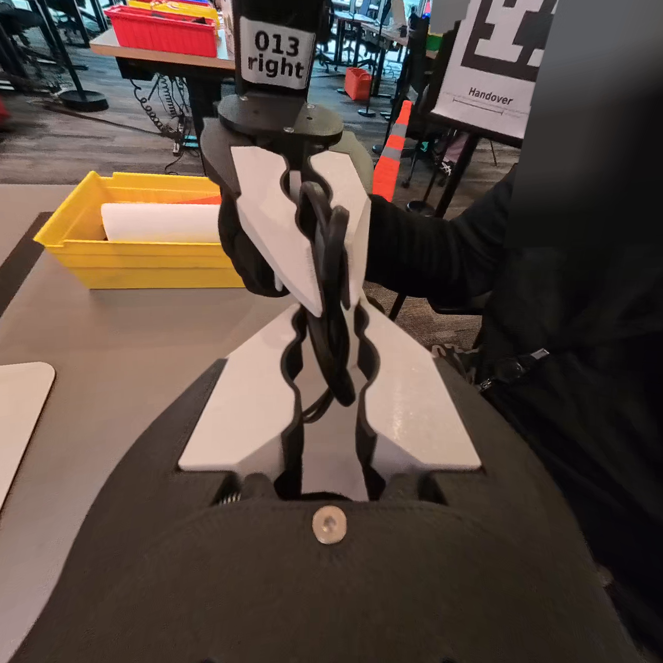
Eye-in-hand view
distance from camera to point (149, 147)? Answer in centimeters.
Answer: I'd estimate 236.2 centimeters.
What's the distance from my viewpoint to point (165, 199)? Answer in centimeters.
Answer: Depth: 55.0 centimeters.
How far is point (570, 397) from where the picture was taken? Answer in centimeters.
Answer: It's roughly 28.1 centimeters from the lens.
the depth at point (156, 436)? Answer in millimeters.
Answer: It's 68 millimeters away.
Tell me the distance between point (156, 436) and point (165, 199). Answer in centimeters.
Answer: Around 62.9 centimeters.
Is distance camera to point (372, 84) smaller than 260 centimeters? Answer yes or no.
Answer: No
